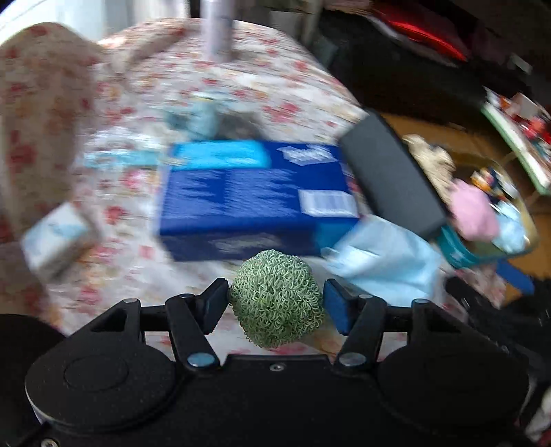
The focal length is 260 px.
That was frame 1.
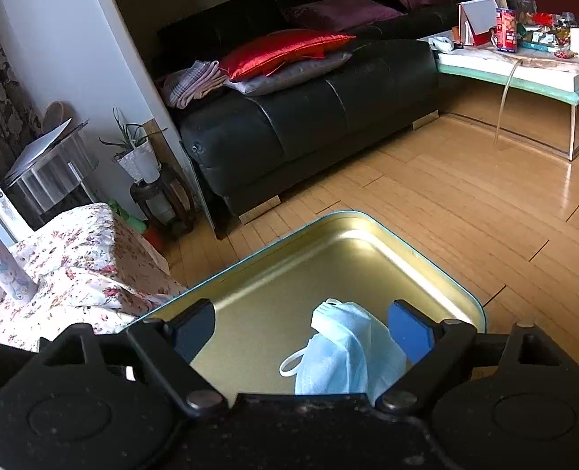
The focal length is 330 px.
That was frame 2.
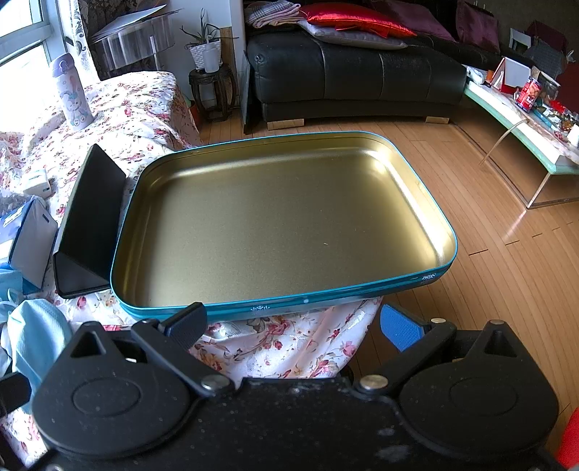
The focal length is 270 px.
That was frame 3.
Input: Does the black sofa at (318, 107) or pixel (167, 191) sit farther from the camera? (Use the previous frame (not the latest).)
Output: I think pixel (167, 191).
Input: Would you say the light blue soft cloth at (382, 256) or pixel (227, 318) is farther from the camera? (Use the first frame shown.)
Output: Pixel (227, 318) is farther.
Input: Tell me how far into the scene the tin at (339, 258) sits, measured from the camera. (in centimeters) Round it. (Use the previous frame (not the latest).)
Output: About 31 cm from the camera.
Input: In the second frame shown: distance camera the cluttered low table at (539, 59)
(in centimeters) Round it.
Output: About 68 cm from the camera.
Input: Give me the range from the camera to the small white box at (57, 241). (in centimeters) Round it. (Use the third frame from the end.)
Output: Estimated at 17 cm.
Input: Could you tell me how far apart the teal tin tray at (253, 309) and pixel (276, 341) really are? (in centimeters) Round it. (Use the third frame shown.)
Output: I get 7 cm.
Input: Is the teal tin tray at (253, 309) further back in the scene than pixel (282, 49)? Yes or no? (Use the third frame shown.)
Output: no
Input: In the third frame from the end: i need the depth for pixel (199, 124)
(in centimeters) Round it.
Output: Depth: 20 cm.
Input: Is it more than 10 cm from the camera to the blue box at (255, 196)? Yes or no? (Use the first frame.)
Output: yes
